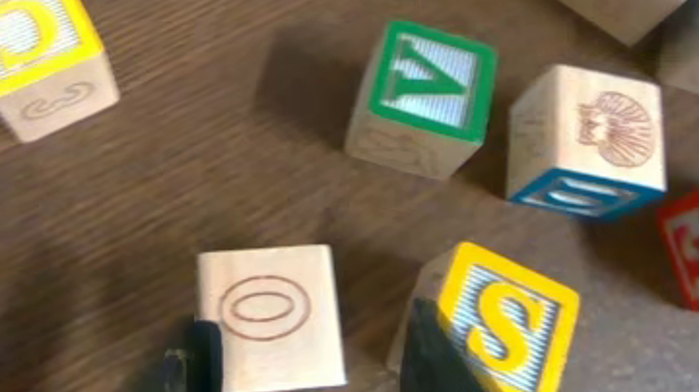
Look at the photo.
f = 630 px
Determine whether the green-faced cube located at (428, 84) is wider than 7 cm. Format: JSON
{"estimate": false}
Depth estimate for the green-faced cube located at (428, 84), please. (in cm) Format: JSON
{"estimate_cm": 16.4}
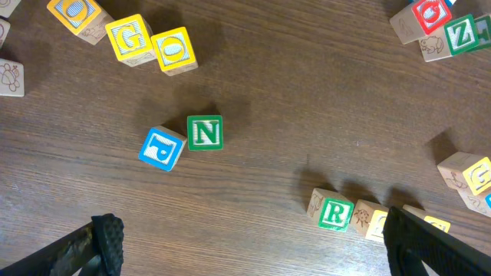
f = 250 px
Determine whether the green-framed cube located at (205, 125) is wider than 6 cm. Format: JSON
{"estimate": false}
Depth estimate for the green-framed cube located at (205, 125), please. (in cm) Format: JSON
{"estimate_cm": 21.6}
